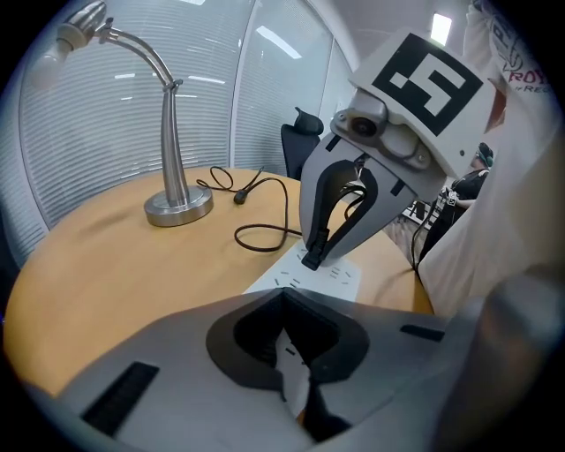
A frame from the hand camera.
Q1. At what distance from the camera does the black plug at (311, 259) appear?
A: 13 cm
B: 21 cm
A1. A

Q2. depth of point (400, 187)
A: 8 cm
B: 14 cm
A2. A

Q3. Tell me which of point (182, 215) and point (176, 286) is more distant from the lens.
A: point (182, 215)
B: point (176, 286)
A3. A

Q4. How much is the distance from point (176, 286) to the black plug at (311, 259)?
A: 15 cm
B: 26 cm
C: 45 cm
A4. A

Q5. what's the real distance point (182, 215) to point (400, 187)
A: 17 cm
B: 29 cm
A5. B

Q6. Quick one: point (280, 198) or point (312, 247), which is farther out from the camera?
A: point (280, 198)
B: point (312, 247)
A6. A

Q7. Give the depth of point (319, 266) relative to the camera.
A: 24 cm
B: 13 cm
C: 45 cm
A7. B

